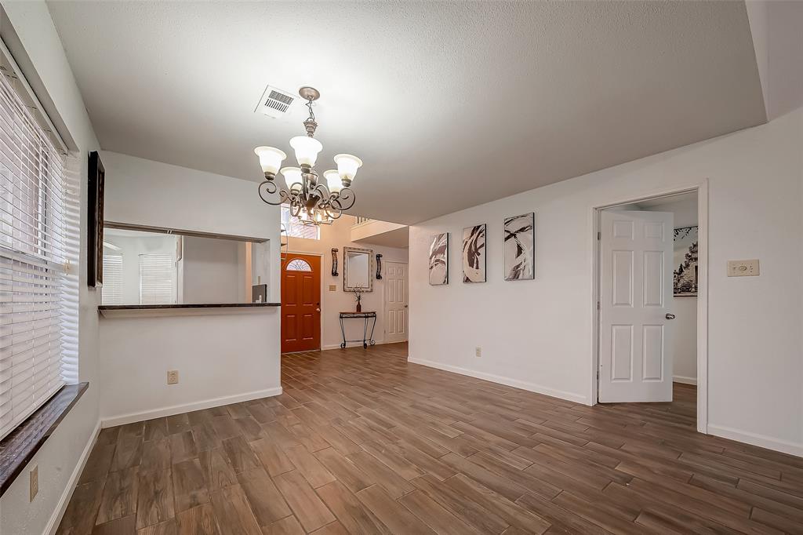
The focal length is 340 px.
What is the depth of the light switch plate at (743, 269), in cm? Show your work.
Edges: (726, 268), (759, 267)
Actual size ≈ 25.0 cm
Size in pixels = √((759 − 726)² + (268 − 267)²) = 33 px
Distance = focal length × actual size ÷ size in pixels = 340 × 25.0 ÷ 33 = 257.6 cm
